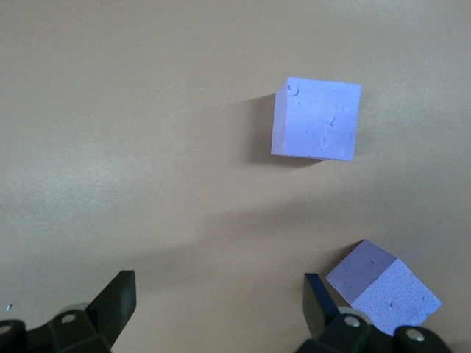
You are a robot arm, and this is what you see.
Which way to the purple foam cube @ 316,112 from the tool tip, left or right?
Right, I think.
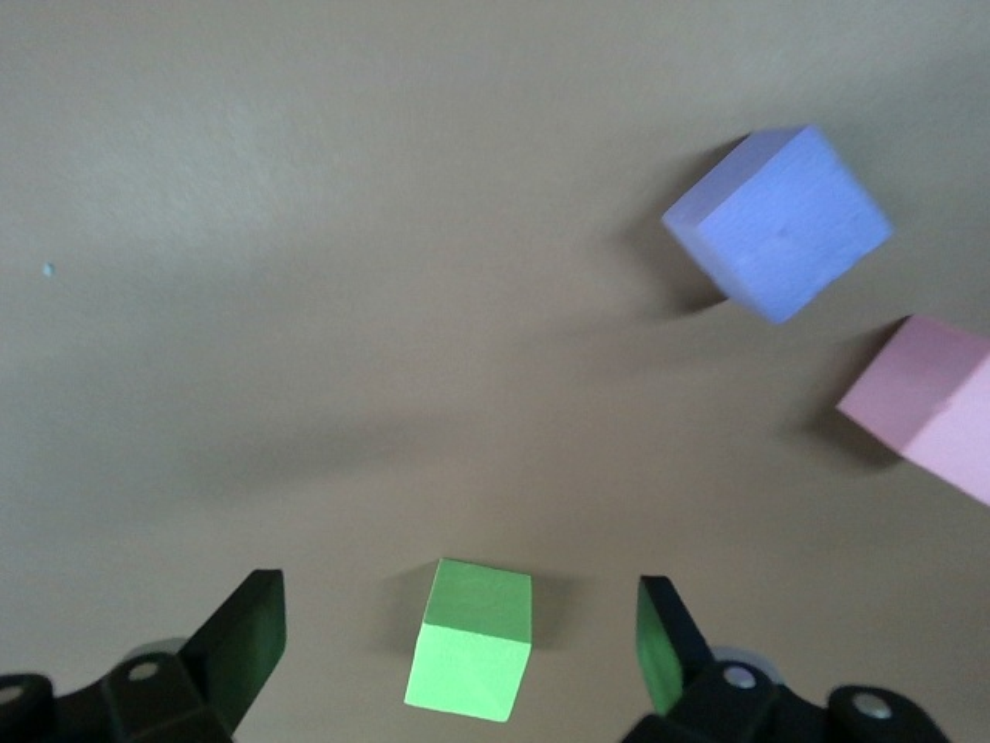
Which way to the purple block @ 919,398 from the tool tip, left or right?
Right, I think.
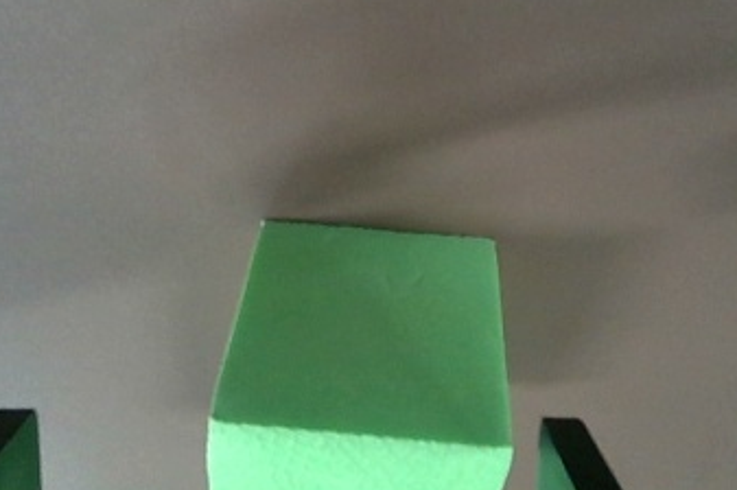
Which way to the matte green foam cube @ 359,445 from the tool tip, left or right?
Right, I think.
